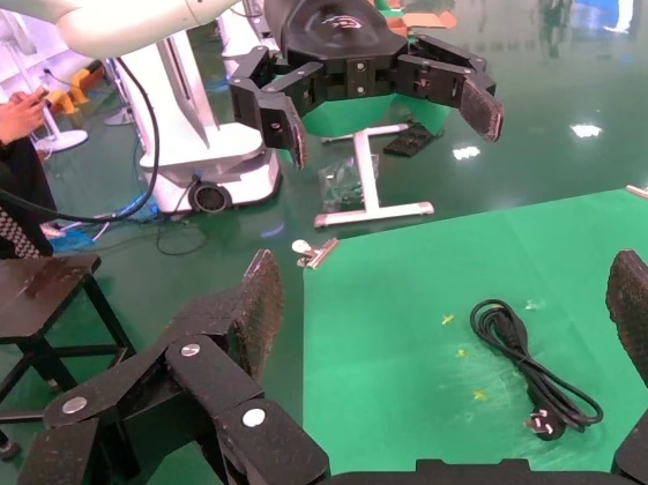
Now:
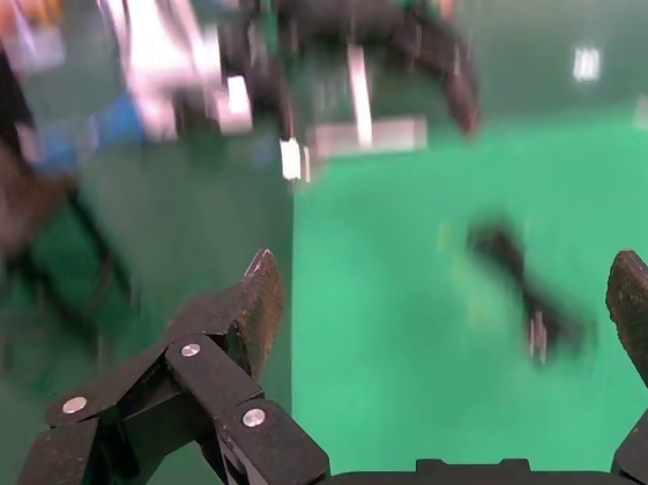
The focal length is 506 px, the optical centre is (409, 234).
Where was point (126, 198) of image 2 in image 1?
[143, 285]
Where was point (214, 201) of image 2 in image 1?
hidden
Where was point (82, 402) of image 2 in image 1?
on the gripper
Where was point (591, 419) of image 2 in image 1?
out of view
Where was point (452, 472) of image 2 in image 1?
on the gripper
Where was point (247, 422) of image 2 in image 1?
on the gripper
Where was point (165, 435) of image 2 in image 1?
on the gripper
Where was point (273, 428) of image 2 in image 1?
on the gripper
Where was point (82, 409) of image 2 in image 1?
on the gripper
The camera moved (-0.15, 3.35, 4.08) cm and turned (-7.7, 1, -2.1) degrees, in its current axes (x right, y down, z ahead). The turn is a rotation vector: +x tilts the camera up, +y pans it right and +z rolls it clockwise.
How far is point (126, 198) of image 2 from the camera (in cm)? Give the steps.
In image 1: (143, 285)
Lens distortion: small
Without the rotation = (143, 285) rotated by (7.7, -1, 2.1) degrees = (132, 207)
Shift in y = 207 - 198 = 9 px, too small to triangulate
Estimated depth ≈ 175.8 cm
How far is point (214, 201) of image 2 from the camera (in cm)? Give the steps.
In image 1: hidden, so can't triangulate
Estimated depth ≈ 175.1 cm
